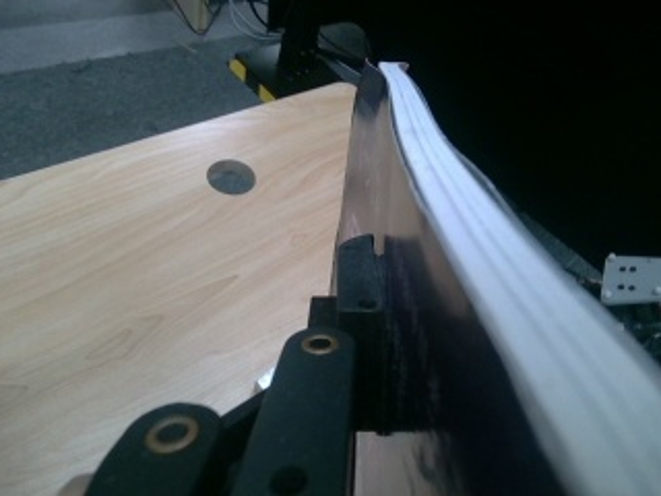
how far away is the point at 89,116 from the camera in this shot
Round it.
Looks like 127 cm.
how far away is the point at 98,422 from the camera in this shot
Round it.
Looks like 31 cm.
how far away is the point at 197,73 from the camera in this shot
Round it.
Looks like 149 cm.
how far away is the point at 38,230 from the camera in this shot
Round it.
Looks like 38 cm.
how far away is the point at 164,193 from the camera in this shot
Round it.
Looks like 44 cm.
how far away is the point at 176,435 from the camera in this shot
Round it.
Looks like 6 cm.
